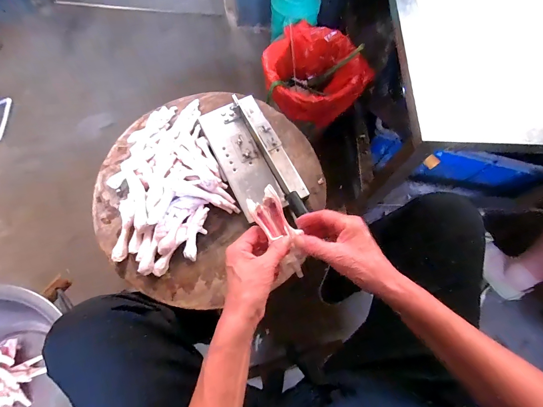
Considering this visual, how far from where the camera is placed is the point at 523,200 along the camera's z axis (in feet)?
2.356

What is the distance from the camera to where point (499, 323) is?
0.815 metres

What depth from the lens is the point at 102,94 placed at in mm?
1049

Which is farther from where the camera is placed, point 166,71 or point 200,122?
point 166,71

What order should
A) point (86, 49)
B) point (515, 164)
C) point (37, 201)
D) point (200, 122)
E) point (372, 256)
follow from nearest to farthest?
point (372, 256) → point (200, 122) → point (515, 164) → point (37, 201) → point (86, 49)

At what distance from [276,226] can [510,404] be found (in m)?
0.294

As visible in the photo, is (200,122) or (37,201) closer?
(200,122)

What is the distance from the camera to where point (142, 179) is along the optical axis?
0.534 m

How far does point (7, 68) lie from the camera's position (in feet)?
3.433

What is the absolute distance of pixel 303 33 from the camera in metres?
0.778

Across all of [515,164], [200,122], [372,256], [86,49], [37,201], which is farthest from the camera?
[86,49]

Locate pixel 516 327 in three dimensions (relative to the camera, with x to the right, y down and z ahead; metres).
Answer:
(0.699, 0.355, 0.786)

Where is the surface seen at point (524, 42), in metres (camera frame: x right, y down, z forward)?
(0.617, -0.392, 0.670)

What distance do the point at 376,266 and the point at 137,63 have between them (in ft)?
3.872

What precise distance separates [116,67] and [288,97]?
2.540ft

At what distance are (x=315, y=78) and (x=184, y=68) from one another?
0.549m

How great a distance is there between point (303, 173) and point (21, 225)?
92.5cm

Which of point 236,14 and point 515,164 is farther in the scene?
point 236,14

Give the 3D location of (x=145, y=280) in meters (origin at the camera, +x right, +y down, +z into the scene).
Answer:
(-0.230, 0.141, 0.501)

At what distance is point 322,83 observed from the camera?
0.853 meters

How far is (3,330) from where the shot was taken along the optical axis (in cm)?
51.0

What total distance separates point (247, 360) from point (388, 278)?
0.185m

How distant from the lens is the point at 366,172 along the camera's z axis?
31.80 inches
